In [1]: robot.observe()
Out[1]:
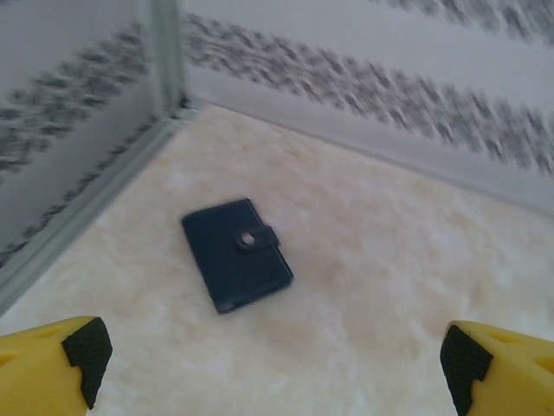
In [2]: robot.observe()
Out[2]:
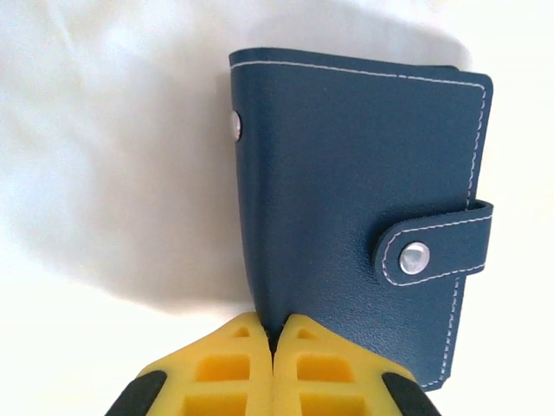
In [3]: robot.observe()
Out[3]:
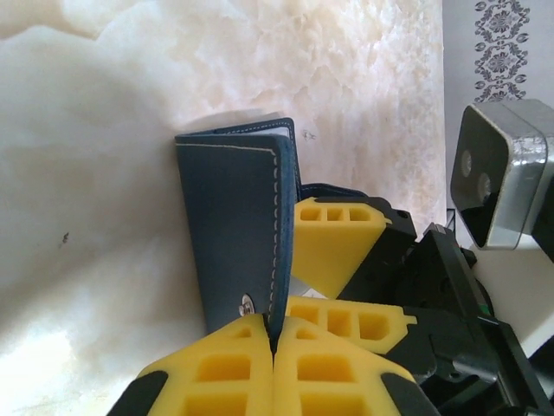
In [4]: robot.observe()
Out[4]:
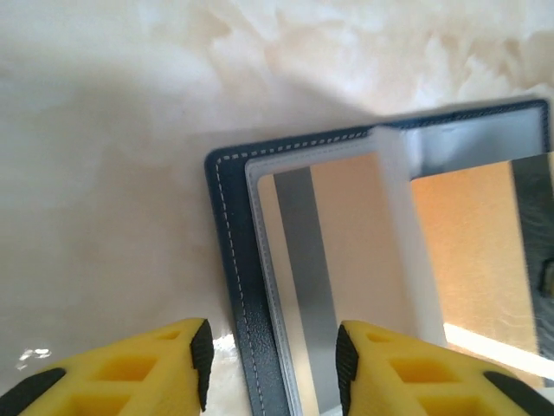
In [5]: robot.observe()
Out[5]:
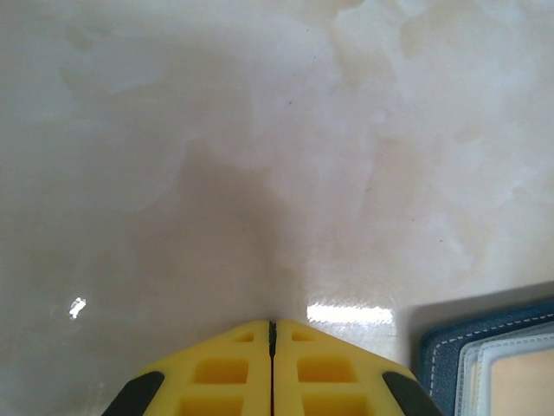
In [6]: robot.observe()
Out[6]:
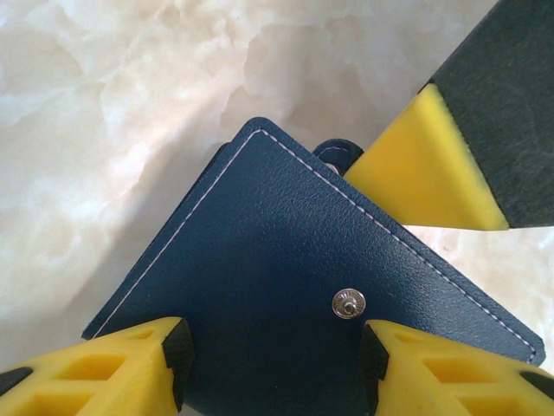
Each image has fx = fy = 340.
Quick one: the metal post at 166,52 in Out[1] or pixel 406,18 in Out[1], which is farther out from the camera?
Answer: metal post at 166,52 in Out[1]
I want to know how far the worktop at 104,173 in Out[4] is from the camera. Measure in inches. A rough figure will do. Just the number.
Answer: 4
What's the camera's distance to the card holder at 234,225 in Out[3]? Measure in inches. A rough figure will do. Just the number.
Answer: 4
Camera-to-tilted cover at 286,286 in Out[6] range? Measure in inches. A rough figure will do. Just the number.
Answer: 4
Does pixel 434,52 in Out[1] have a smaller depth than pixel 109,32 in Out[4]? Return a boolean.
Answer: False
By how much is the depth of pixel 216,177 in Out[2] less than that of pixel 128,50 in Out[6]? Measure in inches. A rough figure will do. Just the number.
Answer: 1
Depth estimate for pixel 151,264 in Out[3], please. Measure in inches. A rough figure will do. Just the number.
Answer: 5
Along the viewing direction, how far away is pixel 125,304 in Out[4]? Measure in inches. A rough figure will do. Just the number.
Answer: 4
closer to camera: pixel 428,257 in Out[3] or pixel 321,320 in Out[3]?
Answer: pixel 321,320 in Out[3]
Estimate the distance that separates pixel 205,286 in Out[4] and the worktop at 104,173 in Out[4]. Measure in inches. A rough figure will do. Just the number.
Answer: 2
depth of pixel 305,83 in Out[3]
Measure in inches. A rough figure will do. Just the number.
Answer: 9
